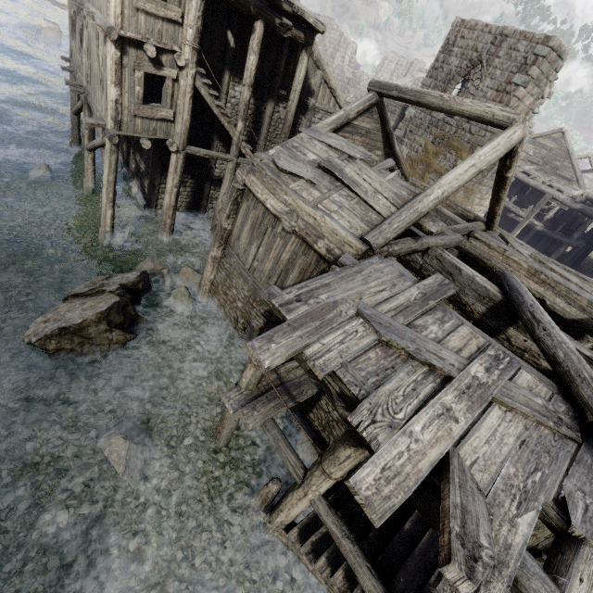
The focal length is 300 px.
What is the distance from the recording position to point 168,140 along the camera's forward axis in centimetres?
1136

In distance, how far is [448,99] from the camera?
326 inches

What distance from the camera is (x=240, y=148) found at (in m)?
12.9

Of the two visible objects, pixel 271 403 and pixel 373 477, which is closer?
pixel 373 477

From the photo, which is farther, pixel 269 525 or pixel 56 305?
pixel 56 305

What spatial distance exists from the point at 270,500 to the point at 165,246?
11105 mm

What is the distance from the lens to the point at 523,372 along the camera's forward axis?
4520 millimetres

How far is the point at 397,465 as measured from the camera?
317 cm

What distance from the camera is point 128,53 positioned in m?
9.23

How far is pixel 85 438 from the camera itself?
7.07 m

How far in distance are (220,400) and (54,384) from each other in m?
4.29

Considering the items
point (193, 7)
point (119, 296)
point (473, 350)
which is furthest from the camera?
point (193, 7)

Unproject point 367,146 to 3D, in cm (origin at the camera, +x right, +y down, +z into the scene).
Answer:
(269, -568, 1126)

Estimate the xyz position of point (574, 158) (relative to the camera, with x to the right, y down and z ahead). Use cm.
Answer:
(2243, -1109, 2389)

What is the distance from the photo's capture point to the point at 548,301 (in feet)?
30.1

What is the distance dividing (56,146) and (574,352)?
24677 mm

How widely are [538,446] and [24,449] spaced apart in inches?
379

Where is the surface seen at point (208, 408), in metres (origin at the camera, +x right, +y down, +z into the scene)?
(-2.50, 3.19, 8.47)

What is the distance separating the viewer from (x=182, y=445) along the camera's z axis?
7.57 m

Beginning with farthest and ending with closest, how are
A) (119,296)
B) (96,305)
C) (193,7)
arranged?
(193,7), (119,296), (96,305)

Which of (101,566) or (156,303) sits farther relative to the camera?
(156,303)

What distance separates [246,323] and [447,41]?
20236mm

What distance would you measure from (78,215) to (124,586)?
13.8 m
